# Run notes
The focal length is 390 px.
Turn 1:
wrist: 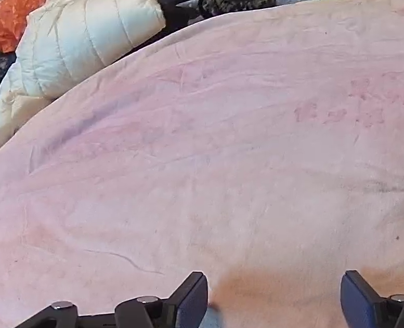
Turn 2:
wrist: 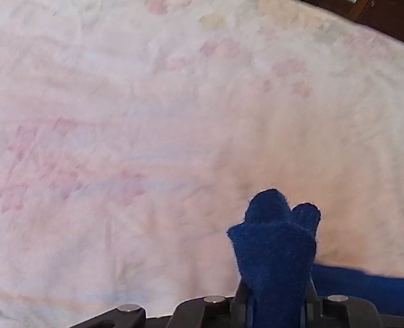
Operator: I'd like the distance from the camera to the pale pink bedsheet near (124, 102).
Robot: Estimated at 311 millimetres.
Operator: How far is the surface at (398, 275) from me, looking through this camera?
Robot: I'd estimate 268 millimetres.
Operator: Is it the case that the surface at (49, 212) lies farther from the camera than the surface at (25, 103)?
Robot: No.
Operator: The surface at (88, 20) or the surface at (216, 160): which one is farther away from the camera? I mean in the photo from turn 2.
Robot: I think the surface at (88, 20).
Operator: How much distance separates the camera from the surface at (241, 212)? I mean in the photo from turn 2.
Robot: Its depth is about 271 millimetres.
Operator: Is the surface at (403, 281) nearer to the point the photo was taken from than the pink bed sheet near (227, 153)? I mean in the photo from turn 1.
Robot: Yes.
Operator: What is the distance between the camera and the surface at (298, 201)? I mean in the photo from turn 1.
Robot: 205 millimetres or so.
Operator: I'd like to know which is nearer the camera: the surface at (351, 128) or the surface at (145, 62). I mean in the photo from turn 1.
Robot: That's the surface at (351, 128).
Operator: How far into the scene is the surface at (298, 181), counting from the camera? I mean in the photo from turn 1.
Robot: Approximately 219 millimetres.
